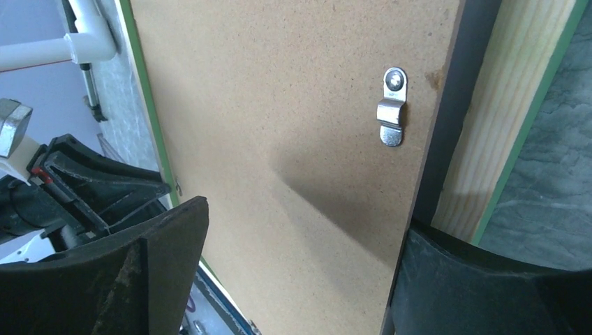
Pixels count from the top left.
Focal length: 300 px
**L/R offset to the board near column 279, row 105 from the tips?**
0.5 centimetres to the left.

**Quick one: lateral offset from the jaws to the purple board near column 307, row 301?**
No purple board in view, so I can't say.

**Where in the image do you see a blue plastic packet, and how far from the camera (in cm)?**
I don't see the blue plastic packet anywhere in the frame.

